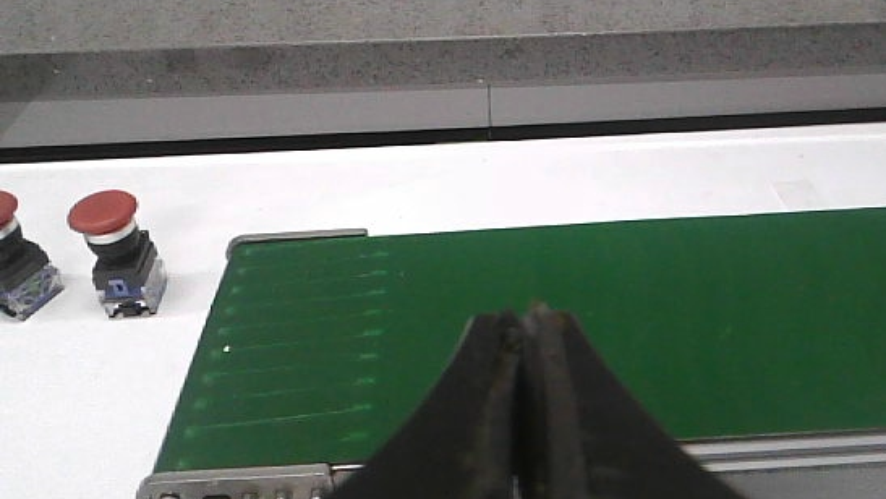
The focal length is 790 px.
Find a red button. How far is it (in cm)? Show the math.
Position in the image: (106, 211)
Endpoints: (70, 212), (133, 212)
Apparent size = 133 - 70 = 63 px
Physical size: about 3.7 cm
Distance = focal length * physical size / apparent size = 790 * 3.7 / 63 = 46.4 cm
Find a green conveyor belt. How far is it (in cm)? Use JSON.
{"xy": [883, 316], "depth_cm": 39.8}
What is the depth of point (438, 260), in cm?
44.1
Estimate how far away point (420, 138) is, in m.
0.660
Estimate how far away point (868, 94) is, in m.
0.652
